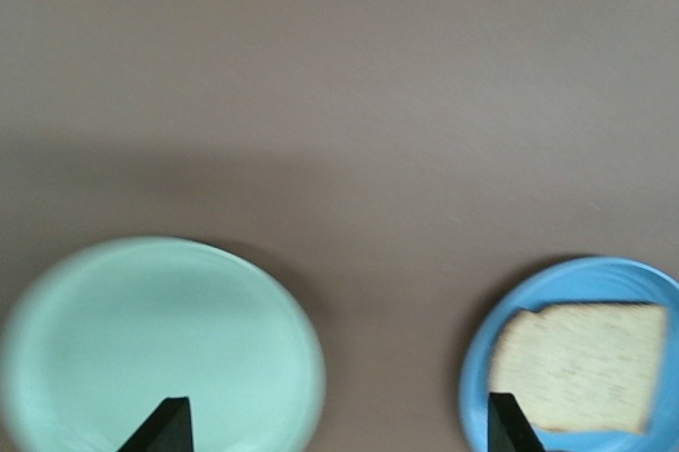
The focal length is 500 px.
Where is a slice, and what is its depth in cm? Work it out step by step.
Location: (578, 366)
Endpoints: (575, 430), (579, 303)
Apparent size = √((579 − 575)² + (430 − 303)²) = 127 px
Physical size ≈ 10.2 cm
Distance from the camera = focal length × physical size ÷ apparent size = 500 × 10.2 ÷ 127 = 40.2 cm
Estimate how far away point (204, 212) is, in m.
0.343
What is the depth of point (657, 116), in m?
0.373
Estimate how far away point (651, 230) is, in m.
0.387
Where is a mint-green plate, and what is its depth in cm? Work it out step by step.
Location: (136, 322)
Endpoints: (7, 323), (317, 419)
Apparent size = √((317 − 7)² + (419 − 323)²) = 325 px
Physical size ≈ 22.4 cm
Distance from the camera = focal length × physical size ÷ apparent size = 500 × 22.4 ÷ 325 = 34.5 cm
